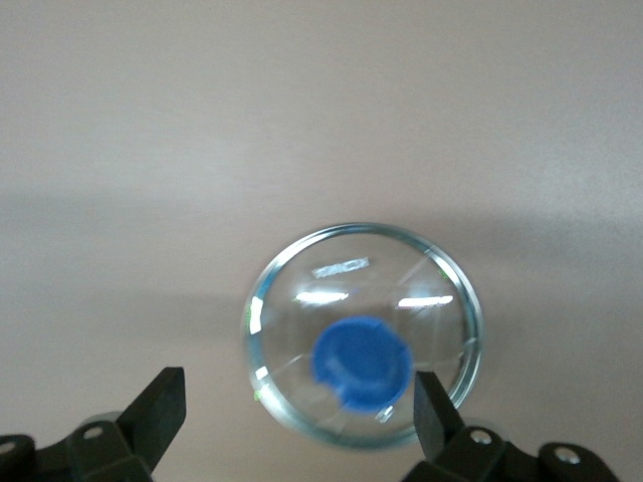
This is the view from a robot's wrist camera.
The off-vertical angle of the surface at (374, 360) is 87°.
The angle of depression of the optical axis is 83°.
